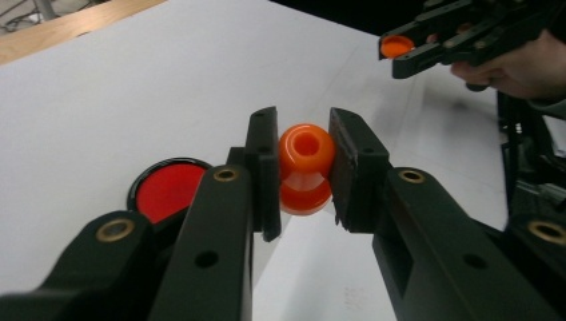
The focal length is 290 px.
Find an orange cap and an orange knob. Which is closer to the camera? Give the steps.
Orange cap: pixel (398, 44), depth ~ 26.6 cm
Orange knob: pixel (305, 142), depth ~ 9.9 cm
Compare the depths: 9.9 < 26.6
Closer: orange knob
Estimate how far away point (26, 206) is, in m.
0.197
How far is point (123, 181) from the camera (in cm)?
22.1
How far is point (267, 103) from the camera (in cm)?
30.9
